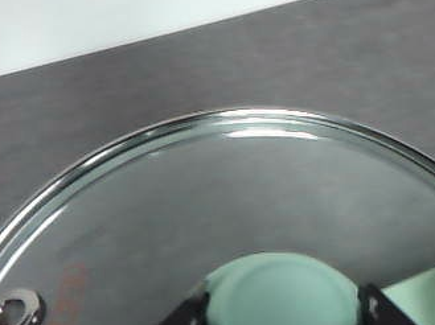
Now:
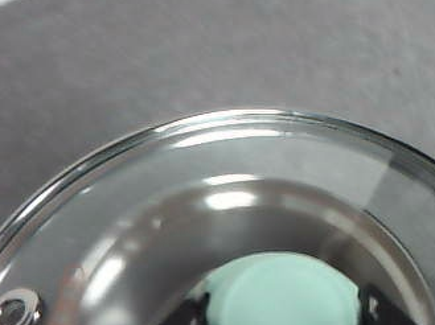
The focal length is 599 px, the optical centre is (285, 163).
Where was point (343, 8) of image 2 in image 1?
out of view
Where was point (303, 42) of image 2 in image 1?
out of view
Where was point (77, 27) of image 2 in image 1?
[404, 25]
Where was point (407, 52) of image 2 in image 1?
out of view
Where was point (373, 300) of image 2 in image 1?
on the gripper
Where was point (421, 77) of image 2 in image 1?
out of view
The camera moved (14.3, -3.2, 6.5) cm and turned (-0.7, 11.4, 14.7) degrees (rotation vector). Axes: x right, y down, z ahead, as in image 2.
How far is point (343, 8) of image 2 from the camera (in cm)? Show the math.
Same point in image 1: out of view, so can't triangulate
Depth ≈ 57.2 cm
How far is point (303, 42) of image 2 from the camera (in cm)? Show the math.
Same point in image 1: out of view, so can't triangulate
Depth ≈ 54.1 cm
